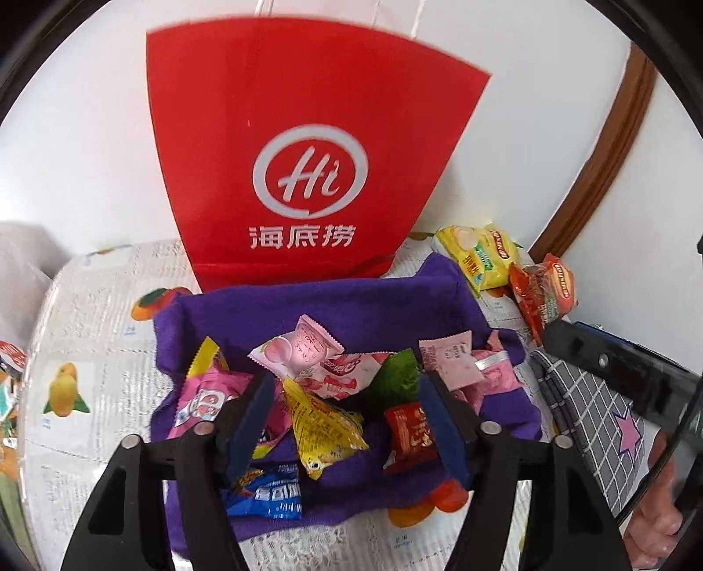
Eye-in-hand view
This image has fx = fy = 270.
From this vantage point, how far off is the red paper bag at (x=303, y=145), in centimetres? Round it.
15 centimetres.
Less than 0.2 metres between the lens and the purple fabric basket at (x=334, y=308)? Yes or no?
No.
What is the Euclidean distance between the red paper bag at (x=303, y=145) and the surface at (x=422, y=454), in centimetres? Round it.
25 centimetres.
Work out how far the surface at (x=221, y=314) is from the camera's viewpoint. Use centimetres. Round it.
24 centimetres.
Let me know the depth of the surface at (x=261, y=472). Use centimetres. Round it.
17 centimetres.
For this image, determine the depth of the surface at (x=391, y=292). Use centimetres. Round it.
30 centimetres.
